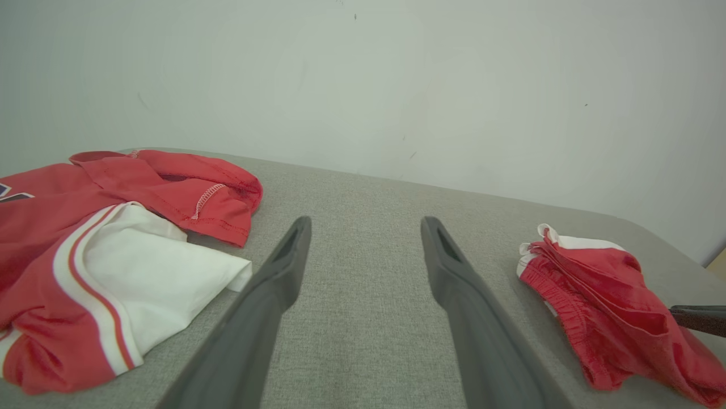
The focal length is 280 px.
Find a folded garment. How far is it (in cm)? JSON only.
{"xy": [601, 307], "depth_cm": 20.3}
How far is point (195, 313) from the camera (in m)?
0.19
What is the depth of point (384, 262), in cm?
26.7
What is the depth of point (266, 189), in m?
0.35
